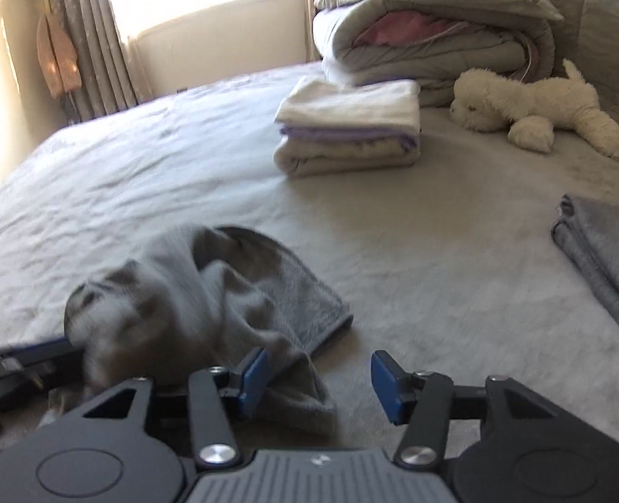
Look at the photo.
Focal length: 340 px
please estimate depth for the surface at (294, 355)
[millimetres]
189 millimeters

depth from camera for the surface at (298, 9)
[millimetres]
2052 millimeters

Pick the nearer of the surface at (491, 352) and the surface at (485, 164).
the surface at (491, 352)

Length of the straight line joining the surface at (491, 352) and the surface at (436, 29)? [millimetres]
640 millimeters

